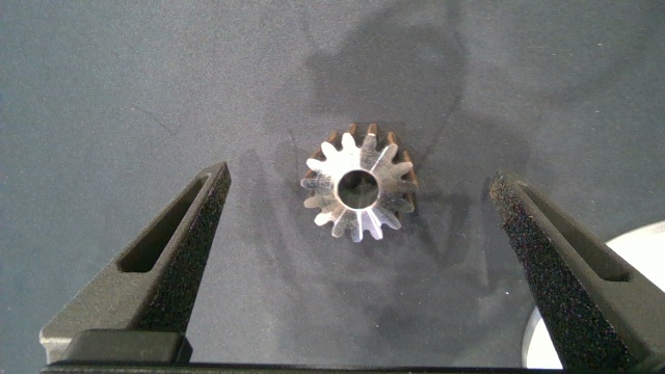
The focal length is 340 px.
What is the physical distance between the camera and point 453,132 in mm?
137

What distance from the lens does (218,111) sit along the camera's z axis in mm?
147

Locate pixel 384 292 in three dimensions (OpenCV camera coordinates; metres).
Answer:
(0.026, 0.052, 0.165)

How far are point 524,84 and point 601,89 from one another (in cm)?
2.8

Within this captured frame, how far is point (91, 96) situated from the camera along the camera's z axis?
152 millimetres

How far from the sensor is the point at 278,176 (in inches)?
6.01

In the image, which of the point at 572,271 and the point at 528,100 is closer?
the point at 572,271

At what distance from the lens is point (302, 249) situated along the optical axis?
16.3 centimetres

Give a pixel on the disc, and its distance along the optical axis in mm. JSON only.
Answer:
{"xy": [645, 255], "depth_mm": 138}

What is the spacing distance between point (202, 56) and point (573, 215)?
0.170m

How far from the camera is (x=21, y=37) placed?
0.486 feet

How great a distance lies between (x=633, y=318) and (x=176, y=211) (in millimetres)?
111

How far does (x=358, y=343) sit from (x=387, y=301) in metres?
0.030

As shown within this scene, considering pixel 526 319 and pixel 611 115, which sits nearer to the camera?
pixel 611 115

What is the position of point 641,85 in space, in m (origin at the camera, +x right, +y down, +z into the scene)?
(0.114, -0.037, 0.123)

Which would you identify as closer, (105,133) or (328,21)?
(328,21)

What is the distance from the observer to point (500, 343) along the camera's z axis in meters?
0.165

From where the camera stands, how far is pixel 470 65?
0.422 ft
